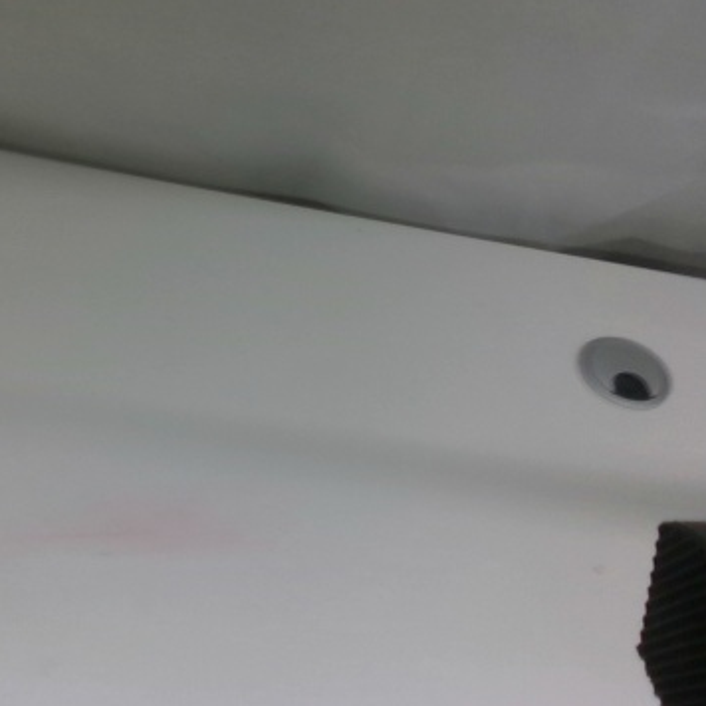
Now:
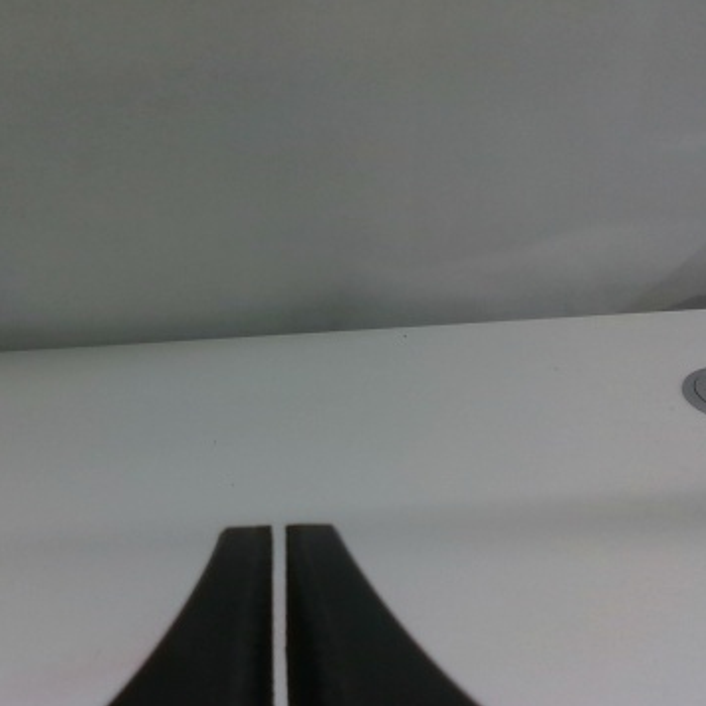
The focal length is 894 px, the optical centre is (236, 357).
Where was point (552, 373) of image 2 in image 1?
[477, 308]
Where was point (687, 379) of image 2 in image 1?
[586, 346]
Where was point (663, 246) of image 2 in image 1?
[616, 195]
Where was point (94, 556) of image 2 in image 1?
[41, 419]
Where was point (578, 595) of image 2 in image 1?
[432, 548]
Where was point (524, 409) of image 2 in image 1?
[442, 344]
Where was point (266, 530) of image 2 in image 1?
on the gripper
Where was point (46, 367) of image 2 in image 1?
[11, 177]
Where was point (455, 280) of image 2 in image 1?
[421, 179]
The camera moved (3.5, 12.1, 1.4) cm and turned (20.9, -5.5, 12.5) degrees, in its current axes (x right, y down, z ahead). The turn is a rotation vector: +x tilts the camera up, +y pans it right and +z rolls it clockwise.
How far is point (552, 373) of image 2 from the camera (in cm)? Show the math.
Match in image 1: (477, 308)
Lens distortion: small
Without the rotation = (477, 308) rotated by (-20.9, 5.5, -12.5) degrees = (603, 578)
Shift in y = 578 - 373 = 205 px
Pixels from centre = 578 - 357 = 221 px
Depth = (focal length * move down - pixels from centre * move ahead) / shift = (894 * 12.1 - 221 * 1.4) / 205 = (10817.4 - 309.4) / 205 = 10508 / 205 = 51.3 cm
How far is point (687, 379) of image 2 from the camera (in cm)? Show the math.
Match in image 1: (586, 346)
Lens distortion: small
Without the rotation = (586, 346) rotated by (-20.9, 5.5, -12.5) degrees = (735, 594)
Shift in y = 594 - 379 = 215 px
Pixels from centre = 594 - 357 = 237 px
Depth = (focal length * move down - pixels from centre * move ahead) / shift = (894 * 12.1 - 237 * 1.4) / 215 = (10817.4 - 331.8) / 215 = 10485.6 / 215 = 48.8 cm
